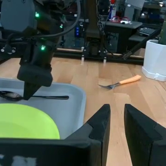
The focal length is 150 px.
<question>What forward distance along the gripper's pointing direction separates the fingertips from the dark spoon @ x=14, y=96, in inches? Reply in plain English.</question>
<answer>The remaining forward travel before the fingers are even with the dark spoon @ x=14, y=96 is 10.2in.</answer>
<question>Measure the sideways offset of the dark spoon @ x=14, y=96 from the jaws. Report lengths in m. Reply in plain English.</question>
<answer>The lateral offset of the dark spoon @ x=14, y=96 from the gripper fingertips is 0.244m left.</answer>
